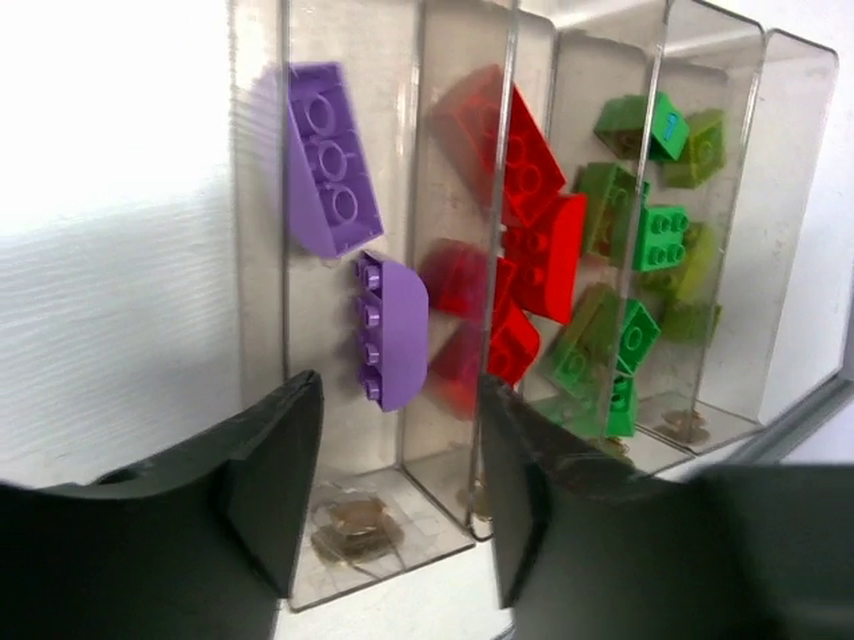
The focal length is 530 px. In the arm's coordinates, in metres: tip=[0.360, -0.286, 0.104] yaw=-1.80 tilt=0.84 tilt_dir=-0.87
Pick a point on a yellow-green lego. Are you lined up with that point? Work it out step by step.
Yellow-green lego: at (701, 160)
Going straight down, the gripper lands at: (290, 322)
Error right in the picture ≈ 0.225 m
Error up in the picture ≈ 0.070 m
Picture right, in the arm's axes = (cos(yaw), sin(yaw)) = (cos(-1.80), sin(-1.80)) = (-0.227, -0.974)
Picture up, in the arm's axes = (-sin(yaw), cos(yaw)) = (0.974, -0.227)
Move = error right * picture right + error up * picture up = 0.225 * (-0.227, -0.974) + 0.070 * (0.974, -0.227) = (0.017, -0.235) m
New position = tip + move = (0.360, -0.286) + (0.017, -0.235) = (0.377, -0.521) m
Length of the move = sqrt(0.017^2 + (-0.235)^2) = 0.236 m
Lined up (within 0.02 m)? 0.236 >= 0.02, so no
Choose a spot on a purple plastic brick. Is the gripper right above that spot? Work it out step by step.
Purple plastic brick: at (392, 299)
Going straight down, the gripper lands at: (290, 322)
Error right in the picture ≈ 0.032 m
Error up in the picture ≈ 0.012 m
Picture right, in the arm's axes = (cos(yaw), sin(yaw)) = (cos(-1.80), sin(-1.80)) = (-0.227, -0.974)
Picture up, in the arm's axes = (-sin(yaw), cos(yaw)) = (0.974, -0.227)
Move = error right * picture right + error up * picture up = 0.032 * (-0.227, -0.974) + 0.012 * (0.974, -0.227) = (0.004, -0.034) m
New position = tip + move = (0.360, -0.286) + (0.004, -0.034) = (0.364, -0.320) m
Length of the move = sqrt(0.004^2 + (-0.034)^2) = 0.034 m
Lined up (within 0.02 m)? 0.034 >= 0.02, so no
